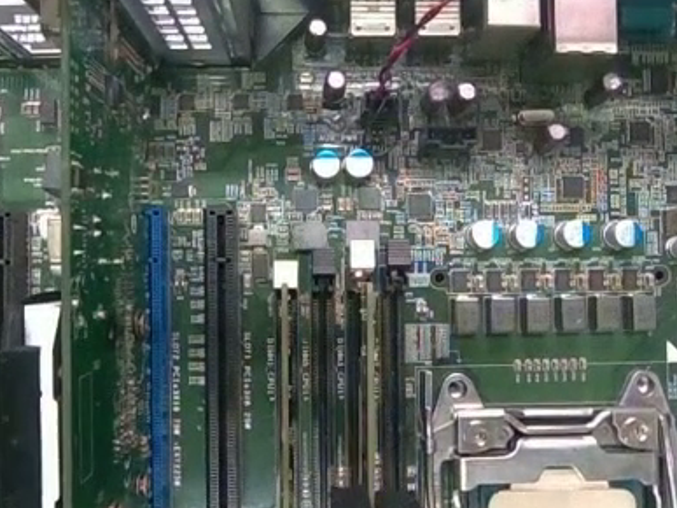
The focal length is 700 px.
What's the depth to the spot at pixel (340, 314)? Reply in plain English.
20.0 cm from the camera.
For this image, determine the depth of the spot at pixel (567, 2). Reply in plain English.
17.9 cm, roughly.
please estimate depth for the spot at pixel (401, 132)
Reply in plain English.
20.4 cm or so.
